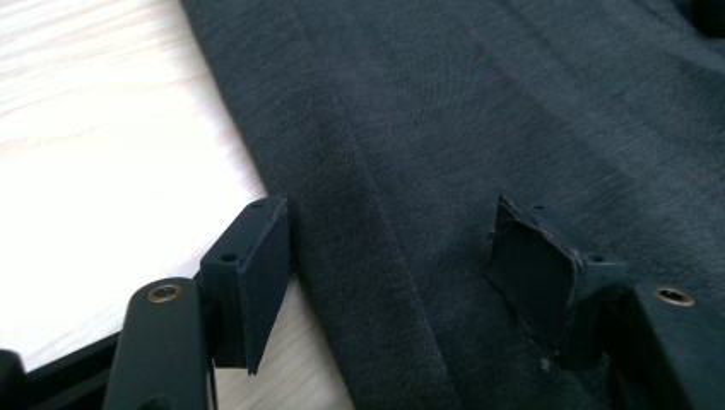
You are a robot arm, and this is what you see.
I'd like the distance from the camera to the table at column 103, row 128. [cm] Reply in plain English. From the lens, the table at column 103, row 128 is about 12.0 centimetres away.
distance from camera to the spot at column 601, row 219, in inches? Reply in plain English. The z-distance from the camera to the spot at column 601, row 219 is 4.4 inches.
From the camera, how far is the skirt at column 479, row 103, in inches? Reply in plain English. The skirt at column 479, row 103 sits 5.3 inches from the camera.
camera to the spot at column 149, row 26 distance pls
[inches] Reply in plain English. The spot at column 149, row 26 has a depth from the camera of 5.6 inches.
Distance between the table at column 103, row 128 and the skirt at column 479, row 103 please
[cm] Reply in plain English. The distance from the table at column 103, row 128 to the skirt at column 479, row 103 is 12.9 centimetres.
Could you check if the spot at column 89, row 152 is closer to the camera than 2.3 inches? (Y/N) N
